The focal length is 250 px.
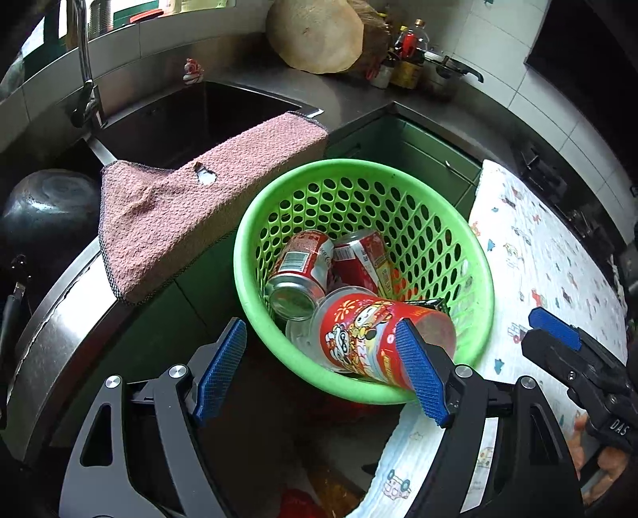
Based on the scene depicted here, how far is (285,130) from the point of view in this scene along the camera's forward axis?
357 mm

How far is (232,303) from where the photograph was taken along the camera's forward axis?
16.17 inches

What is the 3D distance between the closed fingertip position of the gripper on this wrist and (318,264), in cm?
13.2

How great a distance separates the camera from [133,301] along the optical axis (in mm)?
186

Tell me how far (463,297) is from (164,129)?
2.313ft

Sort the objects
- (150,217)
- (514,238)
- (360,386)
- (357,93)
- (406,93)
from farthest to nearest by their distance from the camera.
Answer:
(406,93) > (357,93) > (514,238) > (150,217) > (360,386)

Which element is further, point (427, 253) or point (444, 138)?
point (444, 138)

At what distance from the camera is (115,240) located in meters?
0.197

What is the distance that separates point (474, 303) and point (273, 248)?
238 millimetres

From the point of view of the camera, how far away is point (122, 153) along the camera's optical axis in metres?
0.394

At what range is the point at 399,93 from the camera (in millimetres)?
649

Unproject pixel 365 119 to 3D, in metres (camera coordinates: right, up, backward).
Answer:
(0.101, 0.313, -0.491)

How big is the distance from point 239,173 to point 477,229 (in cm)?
38.6

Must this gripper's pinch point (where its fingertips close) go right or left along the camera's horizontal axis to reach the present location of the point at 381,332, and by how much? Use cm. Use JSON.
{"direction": "right", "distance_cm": 4.1}

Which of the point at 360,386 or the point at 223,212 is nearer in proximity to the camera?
the point at 360,386

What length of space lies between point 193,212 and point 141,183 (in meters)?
0.101

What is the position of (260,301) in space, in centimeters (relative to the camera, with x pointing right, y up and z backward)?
(-4.5, -3.3, -17.6)

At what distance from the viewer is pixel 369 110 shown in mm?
492

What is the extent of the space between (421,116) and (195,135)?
0.638 meters

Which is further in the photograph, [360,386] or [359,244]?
[359,244]

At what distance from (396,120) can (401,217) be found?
0.464m

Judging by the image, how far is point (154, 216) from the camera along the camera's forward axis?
0.223m

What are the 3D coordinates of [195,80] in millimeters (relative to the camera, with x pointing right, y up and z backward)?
(-325, 459, -451)

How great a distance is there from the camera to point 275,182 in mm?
243

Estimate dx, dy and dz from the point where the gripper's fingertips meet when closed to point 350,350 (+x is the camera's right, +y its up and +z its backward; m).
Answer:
(0.023, -0.037, -0.050)

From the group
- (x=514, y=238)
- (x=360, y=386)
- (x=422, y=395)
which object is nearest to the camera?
(x=422, y=395)

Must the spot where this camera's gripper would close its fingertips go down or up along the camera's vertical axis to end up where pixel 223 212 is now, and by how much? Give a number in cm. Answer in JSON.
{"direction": "up", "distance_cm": 8.5}
